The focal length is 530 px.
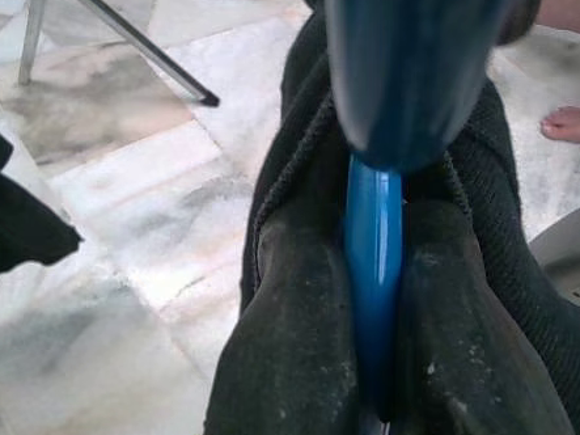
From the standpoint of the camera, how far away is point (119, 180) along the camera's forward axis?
970mm

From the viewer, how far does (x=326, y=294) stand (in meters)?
0.065

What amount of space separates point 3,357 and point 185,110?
1.748ft

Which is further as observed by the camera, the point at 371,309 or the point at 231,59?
the point at 231,59

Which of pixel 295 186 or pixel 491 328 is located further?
pixel 295 186

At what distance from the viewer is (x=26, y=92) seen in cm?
105.4

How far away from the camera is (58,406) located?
2.608ft

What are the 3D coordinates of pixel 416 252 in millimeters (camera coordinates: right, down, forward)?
(18, 5, 73)

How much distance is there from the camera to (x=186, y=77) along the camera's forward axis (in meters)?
1.003

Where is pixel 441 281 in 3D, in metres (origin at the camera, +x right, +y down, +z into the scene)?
(0.020, 0.008, 0.066)

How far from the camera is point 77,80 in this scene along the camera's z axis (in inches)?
42.17

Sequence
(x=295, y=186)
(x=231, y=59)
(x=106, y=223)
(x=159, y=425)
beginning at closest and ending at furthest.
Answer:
(x=295, y=186)
(x=159, y=425)
(x=106, y=223)
(x=231, y=59)

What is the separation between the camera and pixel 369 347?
2.76 inches

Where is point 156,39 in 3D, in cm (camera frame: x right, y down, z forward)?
(-28.6, -38.1, 112.6)

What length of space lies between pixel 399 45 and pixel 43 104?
1.111 m

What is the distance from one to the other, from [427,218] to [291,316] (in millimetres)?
33

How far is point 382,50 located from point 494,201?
0.046 m

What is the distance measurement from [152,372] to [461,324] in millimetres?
824

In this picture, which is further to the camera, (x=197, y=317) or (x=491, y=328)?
(x=197, y=317)

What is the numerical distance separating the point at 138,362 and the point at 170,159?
0.374 m

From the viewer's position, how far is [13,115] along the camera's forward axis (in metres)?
1.027

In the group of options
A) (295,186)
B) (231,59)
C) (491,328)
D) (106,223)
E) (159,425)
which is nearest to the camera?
(491,328)

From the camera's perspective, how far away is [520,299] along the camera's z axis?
10.4 cm
